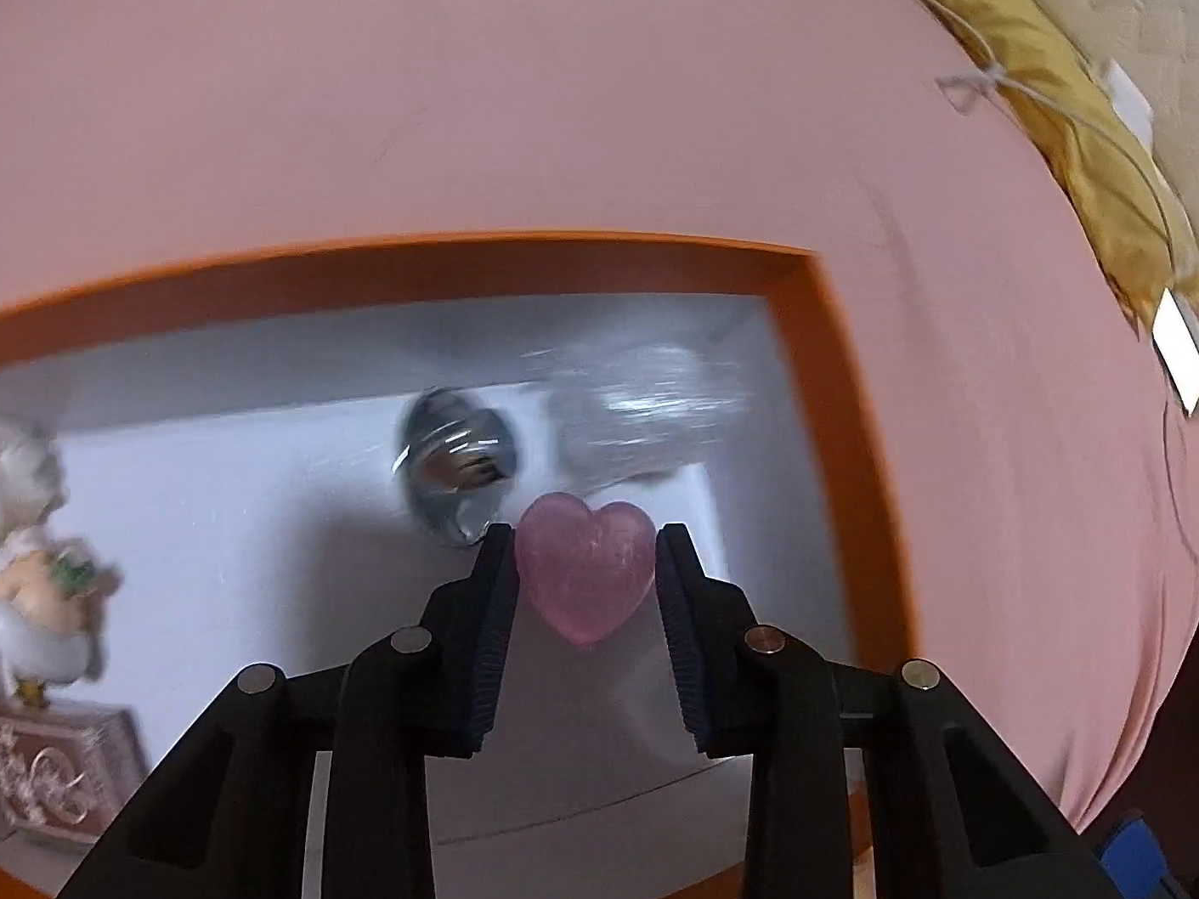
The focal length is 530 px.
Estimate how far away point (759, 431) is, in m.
0.123
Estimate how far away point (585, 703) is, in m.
0.122
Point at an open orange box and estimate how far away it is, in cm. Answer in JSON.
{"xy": [828, 373], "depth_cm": 10.0}
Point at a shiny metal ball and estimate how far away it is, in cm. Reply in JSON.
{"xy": [455, 458], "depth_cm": 12.6}
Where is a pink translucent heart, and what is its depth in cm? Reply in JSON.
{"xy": [587, 568], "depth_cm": 11.9}
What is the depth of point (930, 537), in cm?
16.7
